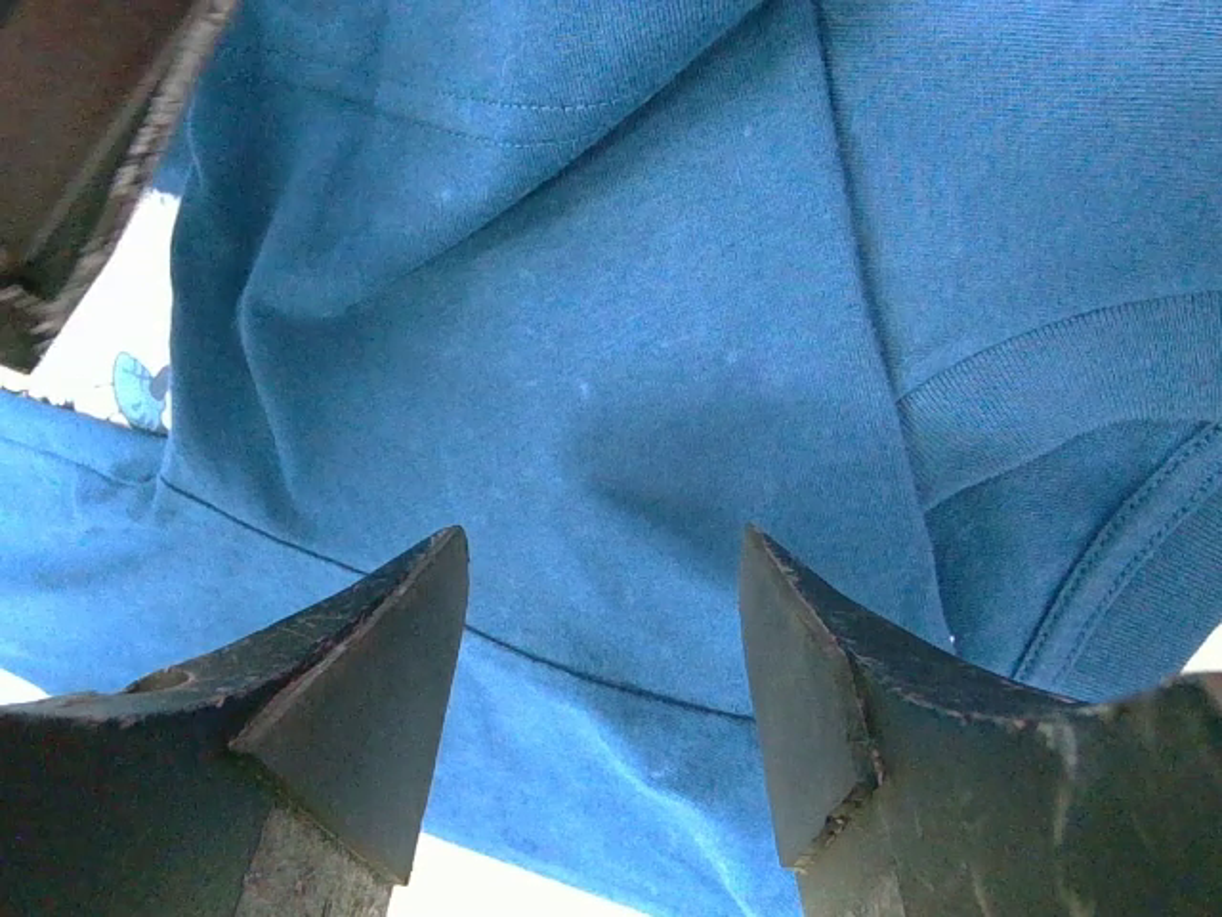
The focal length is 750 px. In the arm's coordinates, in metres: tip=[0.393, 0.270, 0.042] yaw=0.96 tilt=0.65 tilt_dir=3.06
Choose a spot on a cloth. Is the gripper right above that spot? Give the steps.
Cloth: at (604, 285)
Where the gripper would land: (640, 507)
Gap right in the image ~ -0.008 m
Gap up in the image ~ 0.048 m
Image right, in the arm's axes = (cos(yaw), sin(yaw)) = (cos(0.96), sin(0.96)) = (0.574, 0.819)
Image up, in the arm's axes = (-sin(yaw), cos(yaw)) = (-0.819, 0.574)
Move = gap right * image right + gap up * image up = -0.008 * (0.574, 0.819) + 0.048 * (-0.819, 0.574) = (-0.044, 0.021) m
Target = tip + move = (0.393, 0.270) + (-0.044, 0.021) = (0.349, 0.291) m
Distance to move = sqrt((-0.044)**2 + 0.021**2) = 0.049 m
Lined up (within 0.02 m)? 0.049 >= 0.02, so no
